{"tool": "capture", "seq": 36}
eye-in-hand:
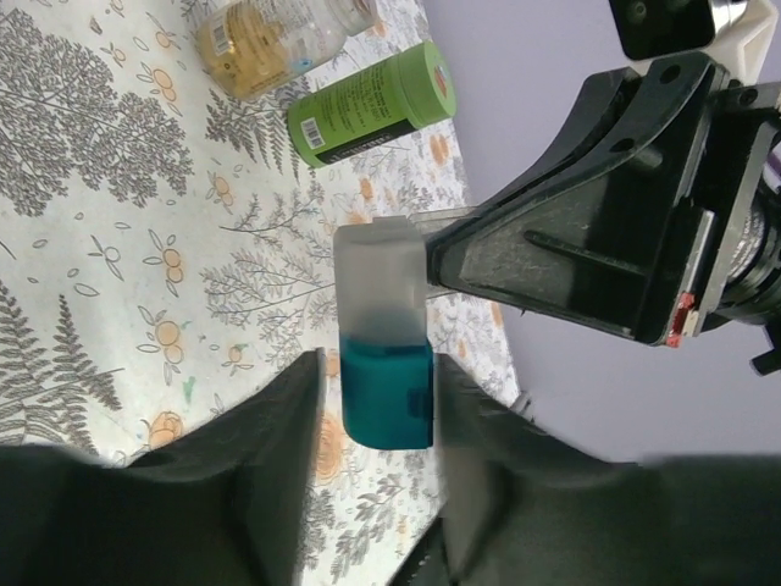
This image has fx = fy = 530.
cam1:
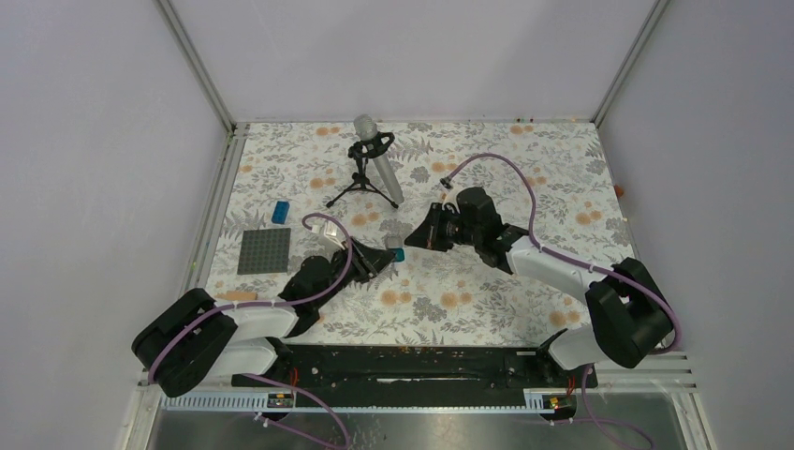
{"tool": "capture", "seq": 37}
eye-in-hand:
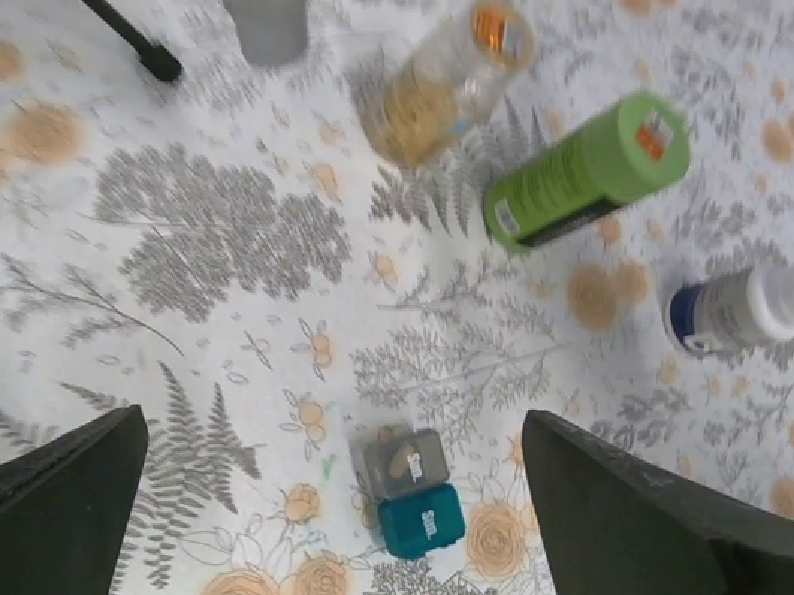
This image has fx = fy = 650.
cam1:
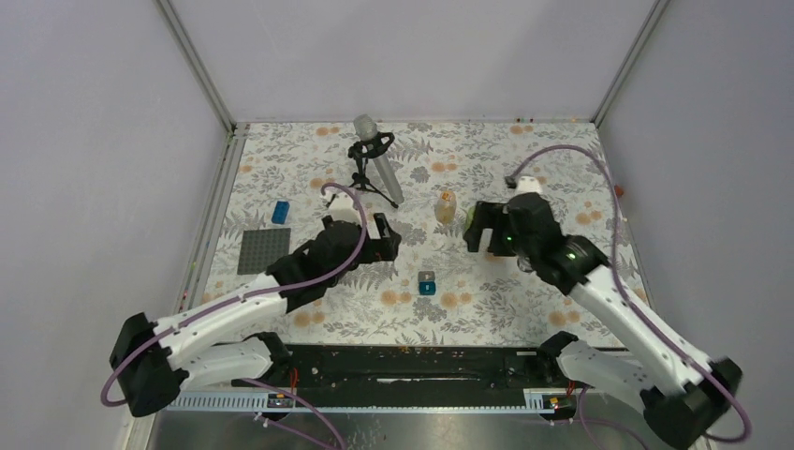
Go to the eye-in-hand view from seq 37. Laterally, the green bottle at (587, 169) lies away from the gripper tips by 13 cm to the right.
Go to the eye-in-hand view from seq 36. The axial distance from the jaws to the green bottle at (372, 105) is 23 cm.
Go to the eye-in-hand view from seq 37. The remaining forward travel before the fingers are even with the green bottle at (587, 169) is 19 cm.
